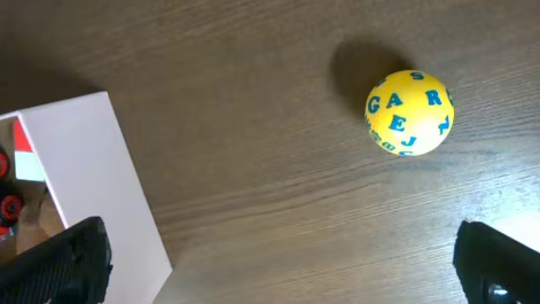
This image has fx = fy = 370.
the ball breadth:
0.062m
the ball distance from lens:
0.261m
